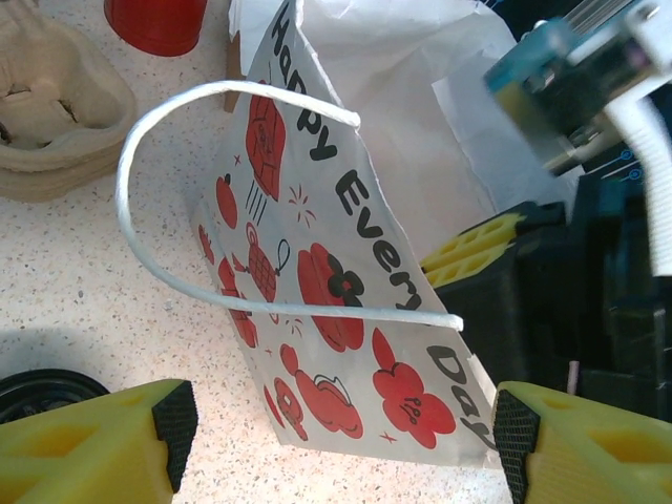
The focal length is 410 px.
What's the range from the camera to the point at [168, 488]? ~0.082 metres.
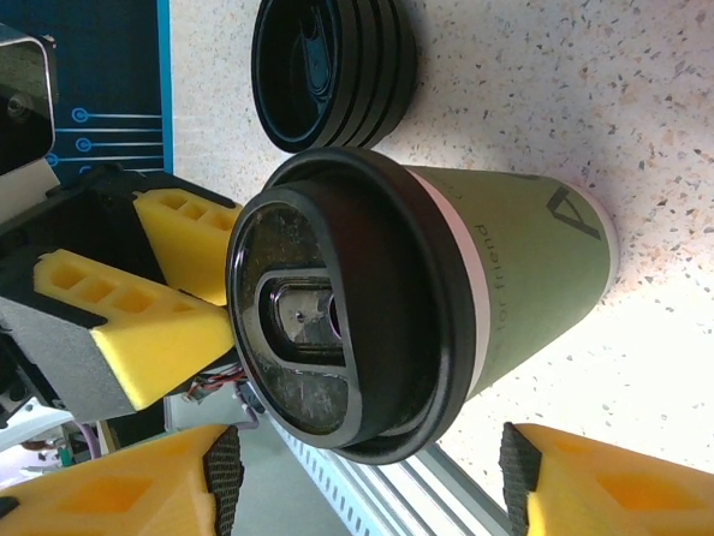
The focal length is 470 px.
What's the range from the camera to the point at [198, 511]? ~0.074 metres.
